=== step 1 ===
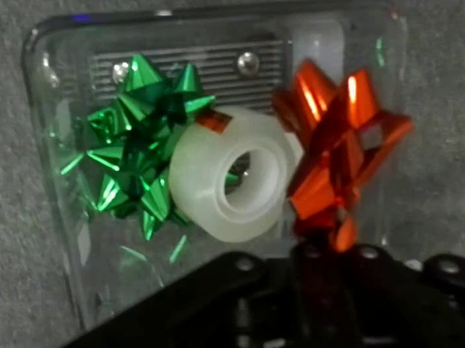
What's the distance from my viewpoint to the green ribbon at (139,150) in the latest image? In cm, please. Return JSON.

{"result_cm": 19.4}

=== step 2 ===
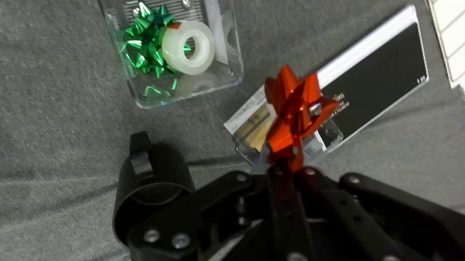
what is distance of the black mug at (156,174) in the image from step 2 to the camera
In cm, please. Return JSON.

{"result_cm": 25.2}

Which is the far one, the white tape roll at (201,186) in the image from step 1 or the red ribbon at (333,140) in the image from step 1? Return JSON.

{"result": "white tape roll"}

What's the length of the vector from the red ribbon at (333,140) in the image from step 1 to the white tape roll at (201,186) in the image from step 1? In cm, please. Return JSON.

{"result_cm": 6.4}

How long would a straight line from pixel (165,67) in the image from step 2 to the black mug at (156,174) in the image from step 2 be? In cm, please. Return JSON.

{"result_cm": 11.3}

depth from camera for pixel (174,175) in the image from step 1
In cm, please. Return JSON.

{"result_cm": 19.3}

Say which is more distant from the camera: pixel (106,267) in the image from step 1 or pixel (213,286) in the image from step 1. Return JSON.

{"result": "pixel (106,267) in the image from step 1"}

